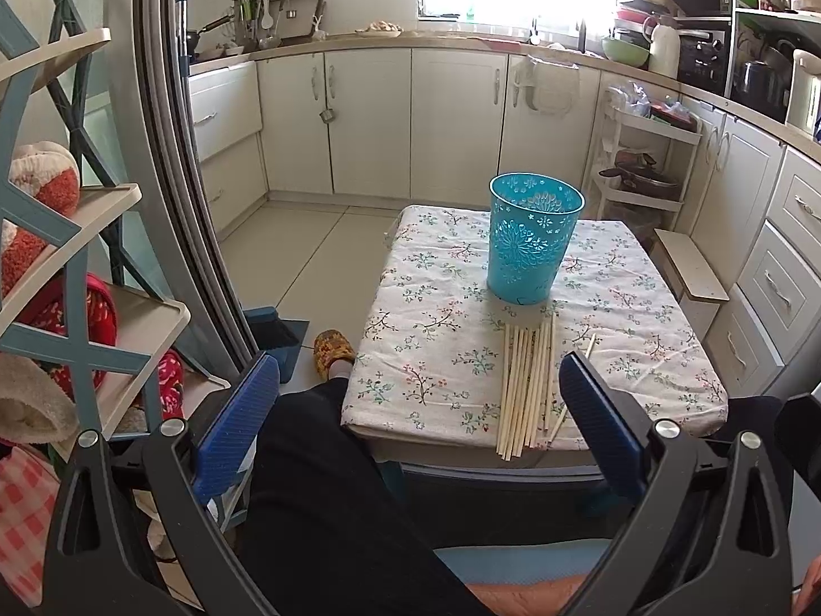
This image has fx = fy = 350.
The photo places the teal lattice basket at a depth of 40.2 centimetres.
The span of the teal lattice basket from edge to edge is 10.7 centimetres.
